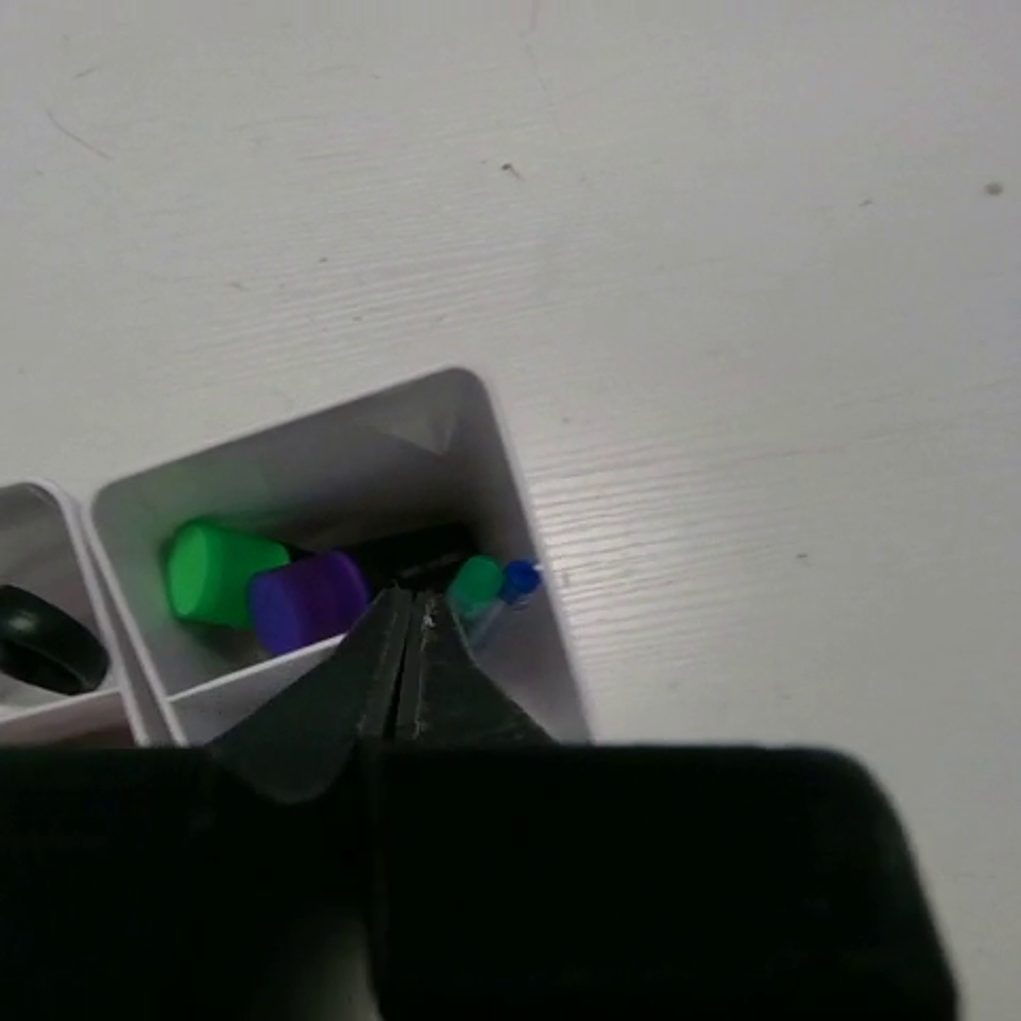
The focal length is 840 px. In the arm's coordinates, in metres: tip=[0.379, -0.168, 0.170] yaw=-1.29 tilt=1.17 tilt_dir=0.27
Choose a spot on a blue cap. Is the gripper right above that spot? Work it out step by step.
Blue cap: at (517, 575)
Where the gripper would land: (420, 689)
Offset right in the picture ≈ 0.022 m
Offset up in the picture ≈ 0.015 m
Picture right, in the arm's axes = (cos(yaw), sin(yaw)) = (cos(-1.29), sin(-1.29)) = (0.277, -0.961)
Picture up, in the arm's axes = (-sin(yaw), cos(yaw)) = (0.961, 0.277)
Move = offset right · picture right + offset up · picture up = 0.022 · (0.277, -0.961) + 0.015 · (0.961, 0.277) = (0.021, -0.017) m
Target = tip + move = (0.379, -0.168) + (0.021, -0.017) = (0.400, -0.185) m
Length of the move = √(0.021² + (-0.017)²) = 0.027 m
Lined up (within 0.02 m)? 0.027 ≥ 0.02, so no
